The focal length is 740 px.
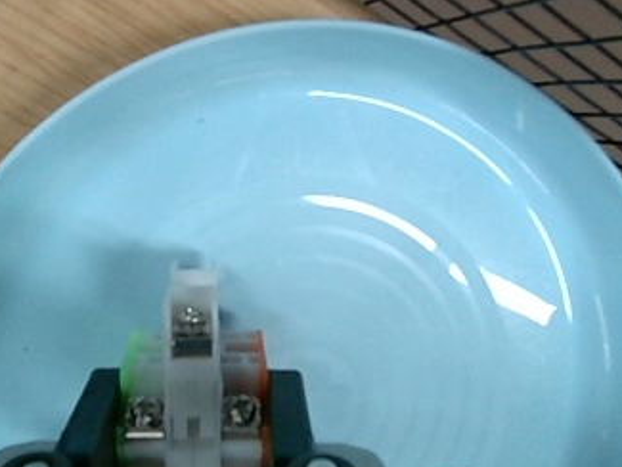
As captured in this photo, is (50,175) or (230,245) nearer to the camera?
(50,175)

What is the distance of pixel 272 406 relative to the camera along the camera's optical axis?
14.7 centimetres

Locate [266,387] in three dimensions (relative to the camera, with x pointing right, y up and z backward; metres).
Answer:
(-0.009, -0.030, -0.151)

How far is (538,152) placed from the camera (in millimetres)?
177

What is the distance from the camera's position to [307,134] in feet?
0.567

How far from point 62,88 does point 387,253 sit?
0.285 feet

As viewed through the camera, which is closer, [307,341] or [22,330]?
[22,330]

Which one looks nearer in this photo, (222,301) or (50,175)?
(50,175)

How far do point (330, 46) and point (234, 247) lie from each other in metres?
0.053

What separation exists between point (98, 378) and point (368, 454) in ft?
0.188

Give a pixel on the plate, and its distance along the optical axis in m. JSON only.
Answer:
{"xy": [466, 268], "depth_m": 0.190}

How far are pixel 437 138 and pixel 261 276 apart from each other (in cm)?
5.3

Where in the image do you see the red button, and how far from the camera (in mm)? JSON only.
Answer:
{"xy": [261, 378], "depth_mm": 150}

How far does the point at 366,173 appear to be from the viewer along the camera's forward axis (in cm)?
17.9

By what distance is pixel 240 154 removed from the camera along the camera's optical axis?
0.561 feet

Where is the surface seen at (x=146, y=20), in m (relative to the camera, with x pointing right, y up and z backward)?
(-0.038, 0.049, -0.163)

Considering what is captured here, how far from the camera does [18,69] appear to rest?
0.158m

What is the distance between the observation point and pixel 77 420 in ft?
0.453

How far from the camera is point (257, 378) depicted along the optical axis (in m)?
0.149
